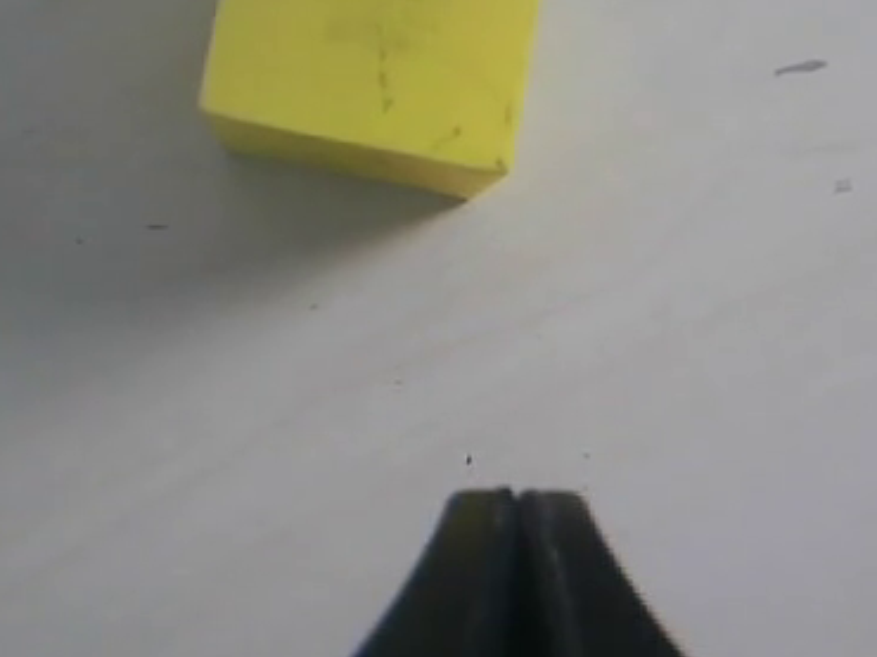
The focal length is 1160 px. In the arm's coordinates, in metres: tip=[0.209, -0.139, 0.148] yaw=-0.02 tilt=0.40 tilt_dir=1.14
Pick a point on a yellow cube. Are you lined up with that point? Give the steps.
Yellow cube: pixel (382, 1)
Where the gripper would land: (409, 400)
Error right in the picture ≈ -0.010 m
Error up in the picture ≈ 0.084 m
Picture right, in the arm's axes = (cos(yaw), sin(yaw)) = (cos(-0.02), sin(-0.02)) = (1.000, -0.020)
Picture up, in the arm's axes = (-sin(yaw), cos(yaw)) = (0.020, 1.000)
Move = error right × picture right + error up × picture up = -0.010 × (1.000, -0.020) + 0.084 × (0.020, 1.000) = (-0.008, 0.084) m
Goal = tip + move = (0.209, -0.139) + (-0.008, 0.084) = (0.201, -0.055) m
Length of the move = √((-0.008)² + 0.084²) = 0.084 m
Lined up (within 0.02 m)? 0.084 ≥ 0.02, so no
